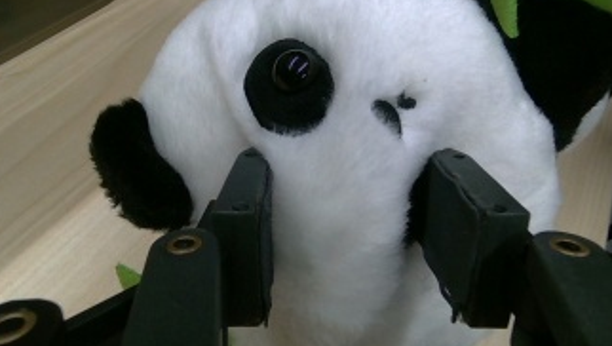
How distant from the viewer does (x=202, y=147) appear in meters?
0.104

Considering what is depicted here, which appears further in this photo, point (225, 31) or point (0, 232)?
point (0, 232)

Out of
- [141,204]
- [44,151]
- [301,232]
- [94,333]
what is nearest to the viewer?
[94,333]

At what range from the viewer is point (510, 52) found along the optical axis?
11.8 cm

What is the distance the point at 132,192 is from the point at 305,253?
0.182 ft

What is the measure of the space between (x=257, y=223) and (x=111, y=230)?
127 millimetres

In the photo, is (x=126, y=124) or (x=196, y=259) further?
(x=126, y=124)

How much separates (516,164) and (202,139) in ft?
0.249

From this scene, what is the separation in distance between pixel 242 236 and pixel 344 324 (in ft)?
0.167

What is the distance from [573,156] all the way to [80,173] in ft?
0.879

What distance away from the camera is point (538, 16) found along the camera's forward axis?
0.394 ft

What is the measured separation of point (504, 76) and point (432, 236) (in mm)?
41

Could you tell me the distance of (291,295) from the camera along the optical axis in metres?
0.109

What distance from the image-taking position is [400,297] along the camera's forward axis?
0.105 m

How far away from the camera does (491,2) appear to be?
11.9cm

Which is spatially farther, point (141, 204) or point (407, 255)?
point (141, 204)

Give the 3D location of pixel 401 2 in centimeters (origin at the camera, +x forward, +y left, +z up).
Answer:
(10.3, -2.4, 4.3)

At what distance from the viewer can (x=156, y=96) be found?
11.0 cm

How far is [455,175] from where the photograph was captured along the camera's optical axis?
8.0 cm

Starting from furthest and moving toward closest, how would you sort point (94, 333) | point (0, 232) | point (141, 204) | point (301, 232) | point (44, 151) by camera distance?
1. point (44, 151)
2. point (0, 232)
3. point (141, 204)
4. point (301, 232)
5. point (94, 333)

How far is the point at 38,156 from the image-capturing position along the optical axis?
0.185 metres

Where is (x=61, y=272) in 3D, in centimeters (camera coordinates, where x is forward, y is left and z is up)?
(16.2, 9.4, -3.9)

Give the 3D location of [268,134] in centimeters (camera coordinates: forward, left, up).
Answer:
(9.1, 0.8, 0.9)
